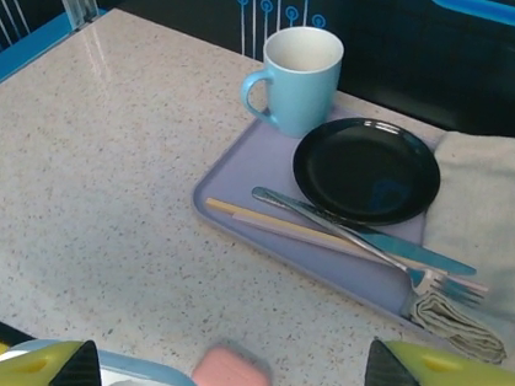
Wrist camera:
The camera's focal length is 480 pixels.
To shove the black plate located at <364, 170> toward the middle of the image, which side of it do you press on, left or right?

Right.

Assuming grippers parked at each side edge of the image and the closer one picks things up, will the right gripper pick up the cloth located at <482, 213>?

Yes.

